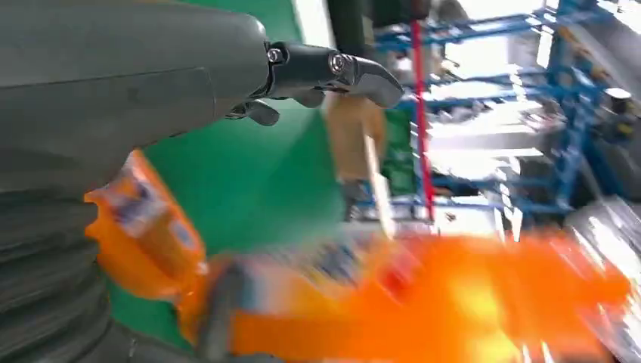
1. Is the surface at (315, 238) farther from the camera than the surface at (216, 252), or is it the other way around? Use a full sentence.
Given the surface at (315, 238) and the surface at (216, 252), the farther one from the lens is the surface at (315, 238).
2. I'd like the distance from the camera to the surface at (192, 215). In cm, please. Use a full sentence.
The z-distance from the camera to the surface at (192, 215) is 40.7 centimeters.
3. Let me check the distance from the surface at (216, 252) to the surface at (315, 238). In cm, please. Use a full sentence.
The Euclidean distance from the surface at (216, 252) to the surface at (315, 238) measures 33.7 centimeters.
